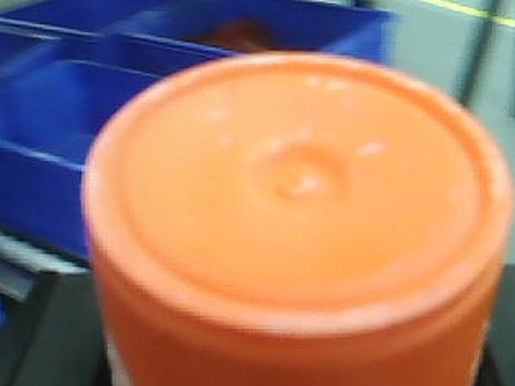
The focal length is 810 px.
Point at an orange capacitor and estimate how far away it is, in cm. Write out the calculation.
Location: (297, 277)
Endpoints: (96, 285), (497, 285)
Apparent span = 497 - 96 = 401 px
True span ≈ 4.1 cm
Depth = focal length · true span / apparent span = 810 · 4.1 / 401 = 8.3 cm
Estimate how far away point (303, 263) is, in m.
0.08
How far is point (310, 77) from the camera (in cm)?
10.0
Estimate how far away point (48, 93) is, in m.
1.63
